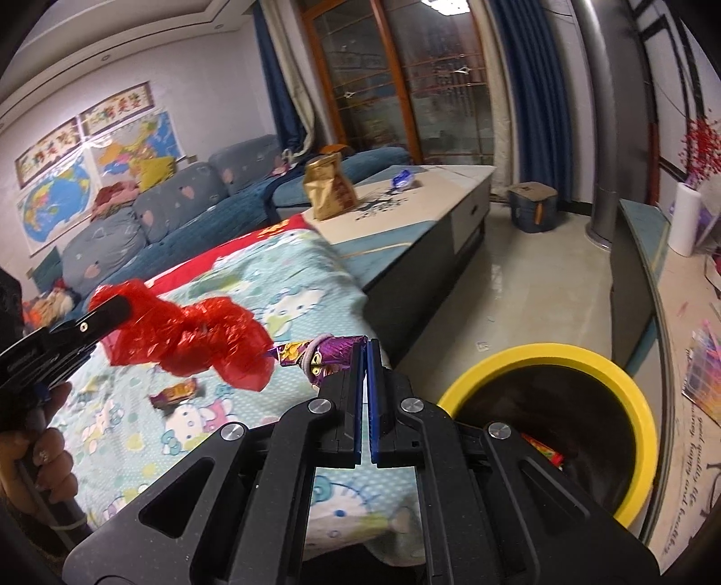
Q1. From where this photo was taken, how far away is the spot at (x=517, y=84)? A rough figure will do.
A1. Roughly 116 cm.

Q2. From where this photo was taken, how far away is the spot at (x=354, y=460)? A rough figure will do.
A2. Roughly 6 cm.

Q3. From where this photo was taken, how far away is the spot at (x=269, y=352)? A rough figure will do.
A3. Roughly 19 cm.

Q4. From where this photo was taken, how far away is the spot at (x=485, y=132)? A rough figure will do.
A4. Roughly 179 cm.

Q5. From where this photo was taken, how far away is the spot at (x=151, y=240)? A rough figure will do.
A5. Roughly 199 cm.

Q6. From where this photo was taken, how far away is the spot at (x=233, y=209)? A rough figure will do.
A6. Roughly 202 cm.

